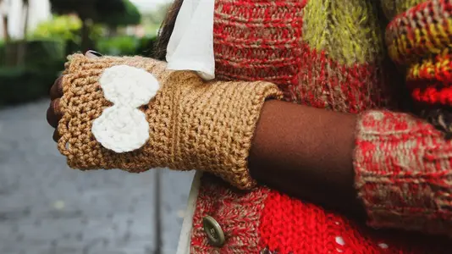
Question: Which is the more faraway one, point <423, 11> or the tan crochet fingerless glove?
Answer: the tan crochet fingerless glove

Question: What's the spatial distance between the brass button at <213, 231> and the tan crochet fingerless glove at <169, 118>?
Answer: 10.6 centimeters

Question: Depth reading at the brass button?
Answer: 67.6 centimeters

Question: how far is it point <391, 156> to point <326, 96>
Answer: 10.4 centimeters

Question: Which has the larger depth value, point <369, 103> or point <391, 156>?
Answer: point <369, 103>

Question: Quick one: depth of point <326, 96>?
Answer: 64.9 centimeters

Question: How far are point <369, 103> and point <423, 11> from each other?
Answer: 12.1 centimeters

